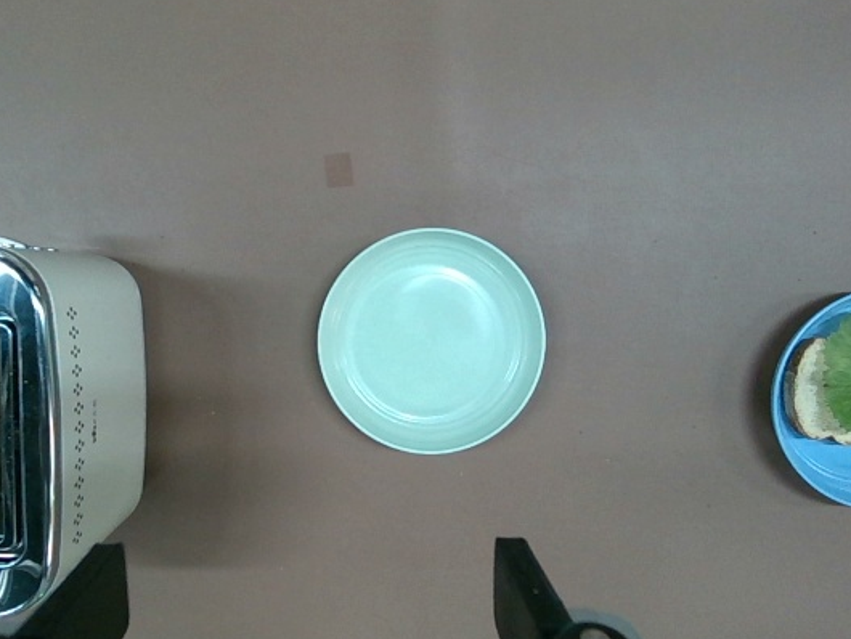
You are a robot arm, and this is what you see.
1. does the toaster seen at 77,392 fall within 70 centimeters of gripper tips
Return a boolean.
true
